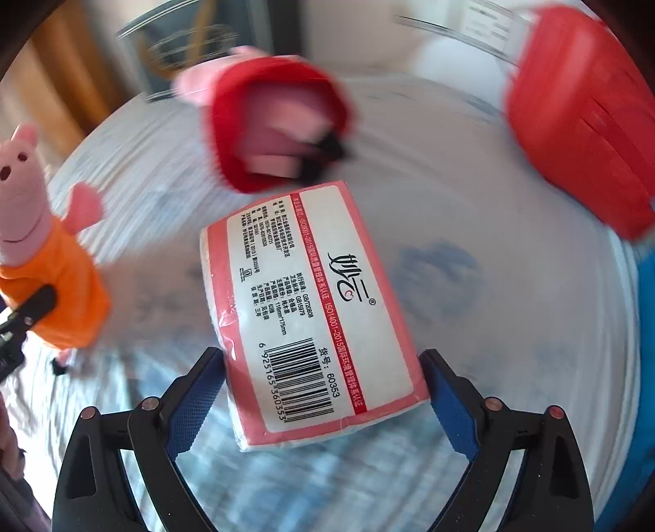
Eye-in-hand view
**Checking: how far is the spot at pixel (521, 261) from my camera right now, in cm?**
Approximately 15.7 centimeters.

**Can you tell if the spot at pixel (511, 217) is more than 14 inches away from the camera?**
No.

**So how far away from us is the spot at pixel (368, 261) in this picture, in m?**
Approximately 0.107 meters.

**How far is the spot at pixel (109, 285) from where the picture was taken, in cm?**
Approximately 15.8 centimeters.

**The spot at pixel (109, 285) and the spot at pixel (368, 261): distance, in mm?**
Approximately 209 millimeters.

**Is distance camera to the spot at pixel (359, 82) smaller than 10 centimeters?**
No.

